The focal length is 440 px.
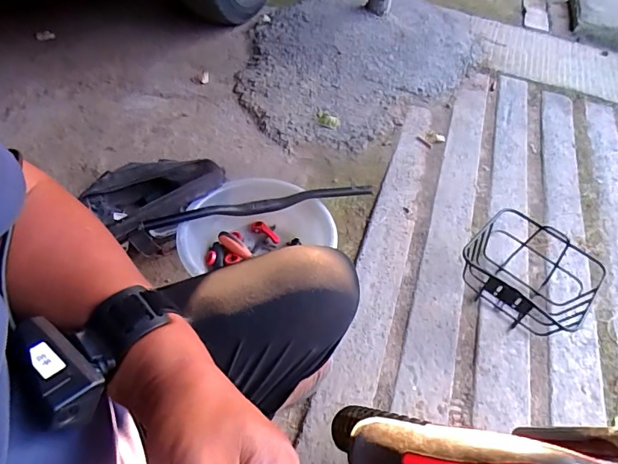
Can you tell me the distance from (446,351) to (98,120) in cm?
115.2

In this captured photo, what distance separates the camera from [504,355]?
3.077 ft

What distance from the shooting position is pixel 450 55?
1.603 metres

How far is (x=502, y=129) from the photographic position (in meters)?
1.435

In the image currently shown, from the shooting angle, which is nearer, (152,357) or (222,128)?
(152,357)

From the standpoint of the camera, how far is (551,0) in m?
2.027

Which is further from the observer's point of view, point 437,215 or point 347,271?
point 437,215

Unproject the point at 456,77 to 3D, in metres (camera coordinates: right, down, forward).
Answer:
(0.527, -0.549, 1.567)

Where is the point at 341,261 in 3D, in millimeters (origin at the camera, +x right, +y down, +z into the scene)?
(35, 32, 481)

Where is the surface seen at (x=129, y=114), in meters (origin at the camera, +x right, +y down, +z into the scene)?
(-0.556, -0.363, 1.367)

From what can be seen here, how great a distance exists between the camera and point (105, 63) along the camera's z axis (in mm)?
1526

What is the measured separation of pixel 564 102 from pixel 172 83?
134.8cm

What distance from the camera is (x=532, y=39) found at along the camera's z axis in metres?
1.776

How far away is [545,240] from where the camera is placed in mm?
1137

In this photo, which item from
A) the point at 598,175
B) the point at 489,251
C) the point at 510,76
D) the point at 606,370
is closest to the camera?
the point at 606,370

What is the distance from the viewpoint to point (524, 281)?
41.54 inches

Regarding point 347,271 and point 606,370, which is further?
point 606,370

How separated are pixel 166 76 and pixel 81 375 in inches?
56.46

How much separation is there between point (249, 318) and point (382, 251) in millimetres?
704

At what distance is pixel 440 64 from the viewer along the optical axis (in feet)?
5.236

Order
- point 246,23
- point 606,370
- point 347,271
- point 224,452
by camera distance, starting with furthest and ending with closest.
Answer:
point 246,23 → point 606,370 → point 347,271 → point 224,452

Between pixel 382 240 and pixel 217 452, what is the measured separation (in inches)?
36.61

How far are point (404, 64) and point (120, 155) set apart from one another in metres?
1.010
